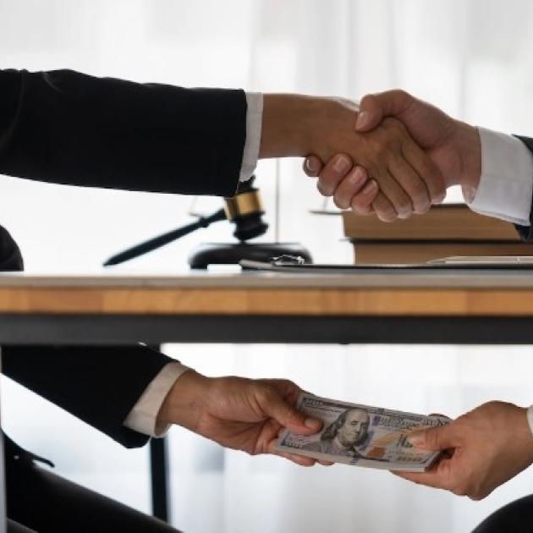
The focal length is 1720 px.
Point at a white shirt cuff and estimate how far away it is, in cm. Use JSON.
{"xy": [252, 134], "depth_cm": 171.6}
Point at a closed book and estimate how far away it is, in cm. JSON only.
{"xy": [431, 226], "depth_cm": 216.1}
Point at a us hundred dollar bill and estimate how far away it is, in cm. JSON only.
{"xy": [360, 435], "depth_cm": 152.9}
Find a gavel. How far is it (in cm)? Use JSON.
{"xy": [232, 211], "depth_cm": 235.5}
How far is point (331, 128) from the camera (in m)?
1.94
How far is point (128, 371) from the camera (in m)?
1.65
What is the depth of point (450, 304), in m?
1.23
